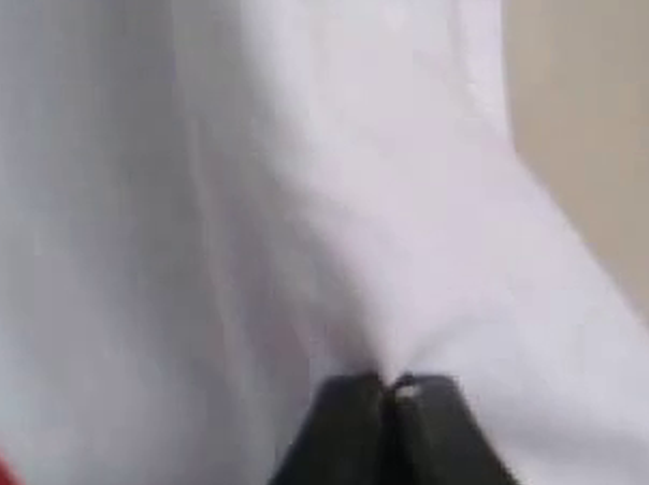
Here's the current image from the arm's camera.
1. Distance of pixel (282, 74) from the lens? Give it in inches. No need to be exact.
Its depth is about 6 inches.
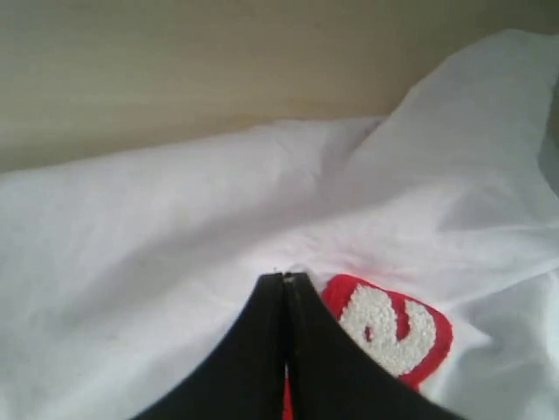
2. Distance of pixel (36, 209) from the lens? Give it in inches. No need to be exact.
Its depth is about 7 inches.
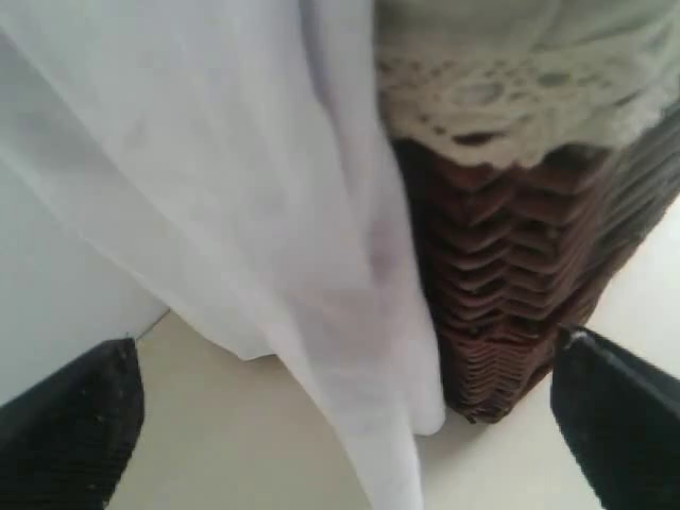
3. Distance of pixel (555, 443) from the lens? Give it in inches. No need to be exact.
Its depth is about 13 inches.
